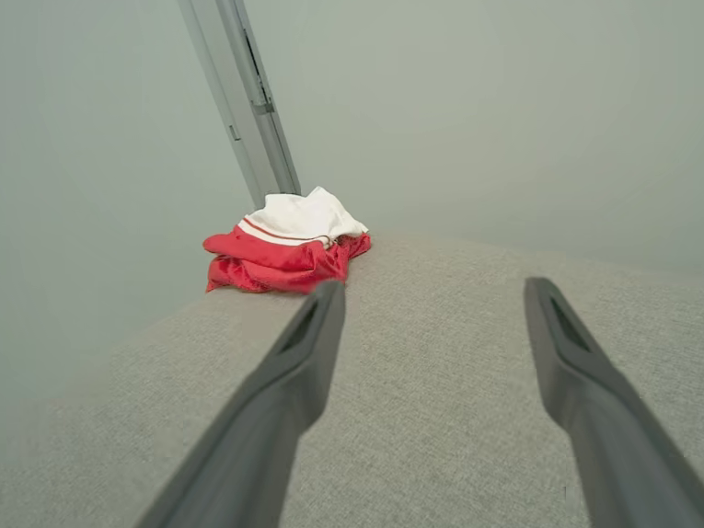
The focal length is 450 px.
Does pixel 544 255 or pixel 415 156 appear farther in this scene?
pixel 415 156

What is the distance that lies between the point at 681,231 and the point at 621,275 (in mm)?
319

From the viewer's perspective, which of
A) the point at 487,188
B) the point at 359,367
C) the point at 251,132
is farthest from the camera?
the point at 251,132

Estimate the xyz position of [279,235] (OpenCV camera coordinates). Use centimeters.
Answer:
(-8.1, -3.2, 53.6)

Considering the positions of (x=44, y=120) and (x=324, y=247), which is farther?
(x=44, y=120)

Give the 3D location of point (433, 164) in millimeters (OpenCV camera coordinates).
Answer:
(158, -192, 856)

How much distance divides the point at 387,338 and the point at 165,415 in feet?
0.577

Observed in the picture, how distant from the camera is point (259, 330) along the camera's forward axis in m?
0.428

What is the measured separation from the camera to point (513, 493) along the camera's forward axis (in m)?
0.216

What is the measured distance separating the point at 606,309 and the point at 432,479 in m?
0.188

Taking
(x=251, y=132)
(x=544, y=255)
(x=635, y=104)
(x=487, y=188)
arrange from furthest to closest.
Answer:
(x=251, y=132) > (x=487, y=188) > (x=635, y=104) > (x=544, y=255)

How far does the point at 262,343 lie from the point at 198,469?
1.123 ft

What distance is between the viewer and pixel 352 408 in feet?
0.987

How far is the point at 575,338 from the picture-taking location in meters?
0.087

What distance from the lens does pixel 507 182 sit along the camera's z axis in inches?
29.65

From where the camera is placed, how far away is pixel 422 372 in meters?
0.312

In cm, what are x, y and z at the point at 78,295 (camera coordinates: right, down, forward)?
(-53.0, 6.2, 96.2)

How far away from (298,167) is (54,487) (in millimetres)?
944

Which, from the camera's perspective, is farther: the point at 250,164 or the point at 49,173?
the point at 250,164

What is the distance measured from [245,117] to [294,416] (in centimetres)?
111.3

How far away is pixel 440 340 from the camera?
1.105 feet

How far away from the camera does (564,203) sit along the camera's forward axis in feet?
2.272

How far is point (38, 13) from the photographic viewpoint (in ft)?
2.751
